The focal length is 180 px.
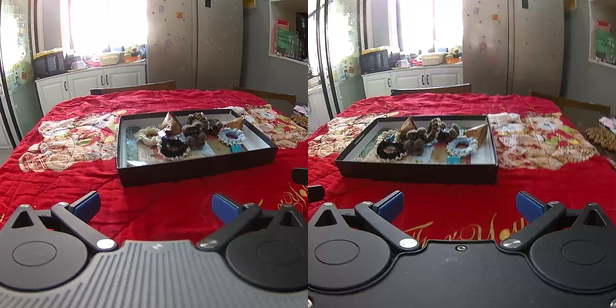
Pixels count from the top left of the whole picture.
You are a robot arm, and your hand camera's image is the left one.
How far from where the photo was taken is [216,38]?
4.165 ft

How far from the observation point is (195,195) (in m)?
0.267

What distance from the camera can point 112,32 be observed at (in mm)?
1840

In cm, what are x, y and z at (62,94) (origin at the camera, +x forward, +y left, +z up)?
(179.4, 108.9, 69.5)

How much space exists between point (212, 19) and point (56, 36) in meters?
1.924

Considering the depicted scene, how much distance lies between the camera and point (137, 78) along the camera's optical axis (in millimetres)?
1783

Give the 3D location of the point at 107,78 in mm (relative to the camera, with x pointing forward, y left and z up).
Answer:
(1756, 510, 828)

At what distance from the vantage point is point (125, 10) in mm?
1666

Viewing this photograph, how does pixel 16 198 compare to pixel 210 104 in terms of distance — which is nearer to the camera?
pixel 16 198

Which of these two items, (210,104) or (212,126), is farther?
(210,104)

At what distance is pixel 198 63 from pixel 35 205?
1.591 m

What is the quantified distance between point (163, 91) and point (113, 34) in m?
1.796

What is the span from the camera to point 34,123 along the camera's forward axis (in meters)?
1.889

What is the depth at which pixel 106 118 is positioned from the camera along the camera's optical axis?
0.528 metres

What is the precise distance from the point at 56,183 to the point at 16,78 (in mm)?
2082

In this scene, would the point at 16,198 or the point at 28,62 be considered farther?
the point at 28,62

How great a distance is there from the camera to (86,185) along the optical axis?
11.51 inches
